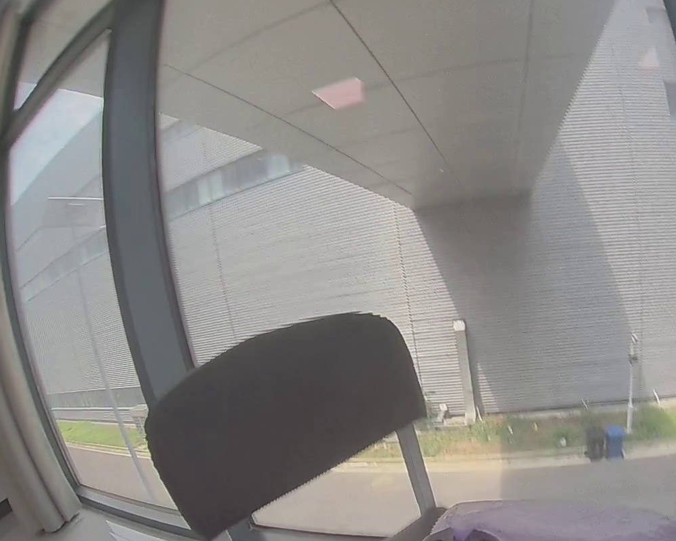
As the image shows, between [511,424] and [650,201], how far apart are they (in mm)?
608

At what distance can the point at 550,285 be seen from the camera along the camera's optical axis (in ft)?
2.13

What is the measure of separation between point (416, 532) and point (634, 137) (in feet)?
2.89

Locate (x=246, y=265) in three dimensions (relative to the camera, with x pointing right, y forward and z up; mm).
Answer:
(-247, 985, 19)

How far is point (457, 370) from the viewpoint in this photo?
2.458 ft

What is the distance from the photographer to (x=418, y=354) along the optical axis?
2.597 ft

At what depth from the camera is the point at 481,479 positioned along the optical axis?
73.1cm

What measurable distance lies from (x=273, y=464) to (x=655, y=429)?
2.730 feet

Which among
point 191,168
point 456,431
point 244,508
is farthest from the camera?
point 191,168

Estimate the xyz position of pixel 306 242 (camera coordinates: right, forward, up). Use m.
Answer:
(-0.077, 0.899, 0.070)

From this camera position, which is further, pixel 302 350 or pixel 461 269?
pixel 461 269

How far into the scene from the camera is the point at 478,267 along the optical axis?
2.359ft

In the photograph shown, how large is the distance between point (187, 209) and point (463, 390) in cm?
92.7

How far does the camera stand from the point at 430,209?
0.76 metres

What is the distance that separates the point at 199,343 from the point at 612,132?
1222 mm

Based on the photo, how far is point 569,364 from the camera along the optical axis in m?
0.63

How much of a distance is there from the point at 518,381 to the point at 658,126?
2.157 feet

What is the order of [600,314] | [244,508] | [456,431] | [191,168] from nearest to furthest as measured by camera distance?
[244,508] → [600,314] → [456,431] → [191,168]

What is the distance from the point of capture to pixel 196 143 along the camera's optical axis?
41.20 inches

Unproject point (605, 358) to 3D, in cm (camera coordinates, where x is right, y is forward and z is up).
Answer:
(57.3, 59.1, -17.3)

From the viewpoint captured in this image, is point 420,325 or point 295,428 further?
point 420,325

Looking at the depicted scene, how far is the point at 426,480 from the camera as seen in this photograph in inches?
20.64

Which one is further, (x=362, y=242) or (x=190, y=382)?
(x=362, y=242)
